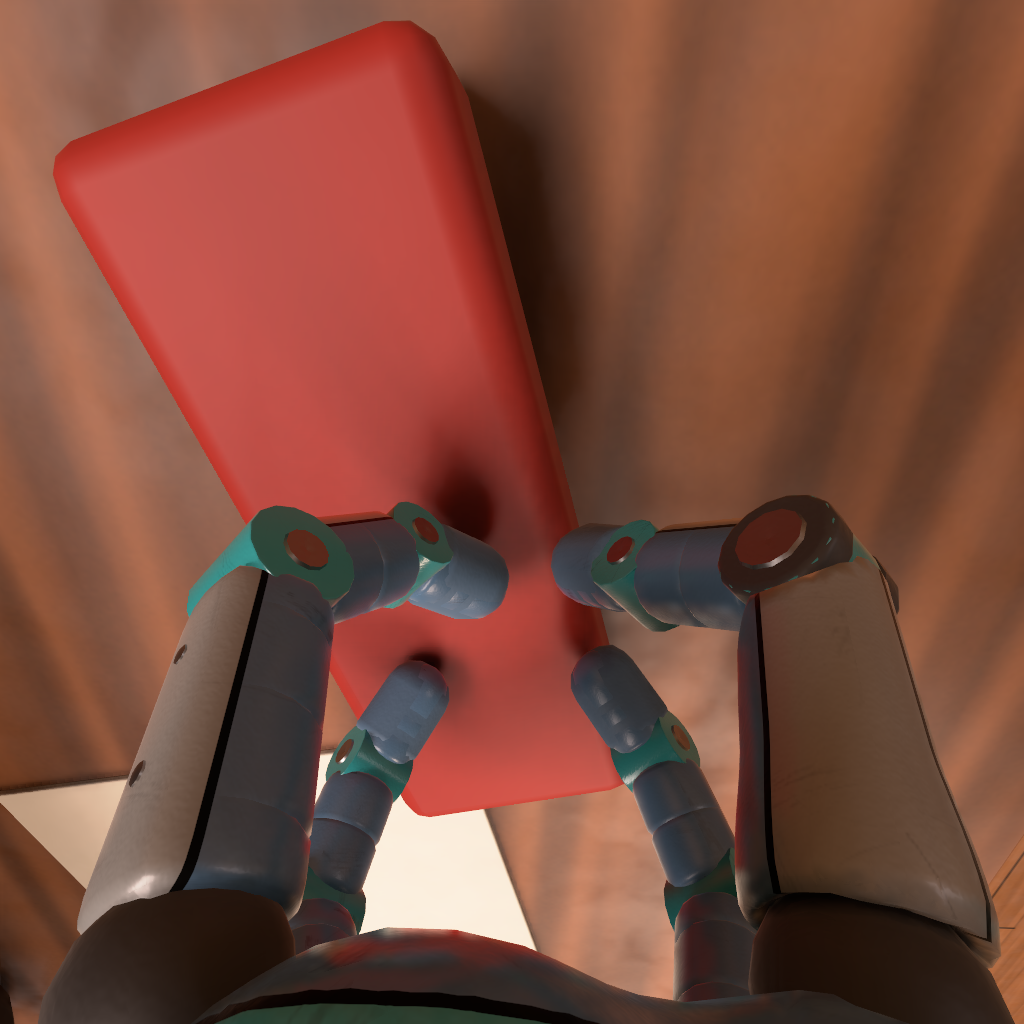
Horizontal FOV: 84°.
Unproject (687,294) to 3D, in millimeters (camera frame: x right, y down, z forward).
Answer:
(43, -53, 139)

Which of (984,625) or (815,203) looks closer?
(815,203)

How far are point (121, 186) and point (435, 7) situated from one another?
0.236 ft

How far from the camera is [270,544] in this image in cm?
6.7

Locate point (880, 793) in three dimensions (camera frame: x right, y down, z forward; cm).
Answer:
(2.8, 2.1, 4.3)

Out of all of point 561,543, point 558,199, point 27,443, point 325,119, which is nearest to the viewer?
point 325,119

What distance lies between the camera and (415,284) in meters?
0.097

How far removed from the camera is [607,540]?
0.099 meters

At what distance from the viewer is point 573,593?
4.20 inches

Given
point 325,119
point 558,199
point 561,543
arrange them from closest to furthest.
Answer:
point 325,119 → point 561,543 → point 558,199

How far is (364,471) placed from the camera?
4.50 inches

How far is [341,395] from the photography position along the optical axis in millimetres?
107

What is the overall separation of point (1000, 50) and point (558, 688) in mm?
164

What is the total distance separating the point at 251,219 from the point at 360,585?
6.4cm

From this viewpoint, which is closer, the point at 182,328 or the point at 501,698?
the point at 182,328

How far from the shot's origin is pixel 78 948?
38 mm

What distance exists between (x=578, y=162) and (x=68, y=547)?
186 mm

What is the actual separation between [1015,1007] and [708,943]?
9.306 feet

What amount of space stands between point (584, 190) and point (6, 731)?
0.281 metres

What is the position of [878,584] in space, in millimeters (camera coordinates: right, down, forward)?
(39, 8, 61)

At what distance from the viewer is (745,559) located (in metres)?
0.068

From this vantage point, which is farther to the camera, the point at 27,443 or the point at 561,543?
the point at 27,443

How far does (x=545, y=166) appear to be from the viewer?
127mm
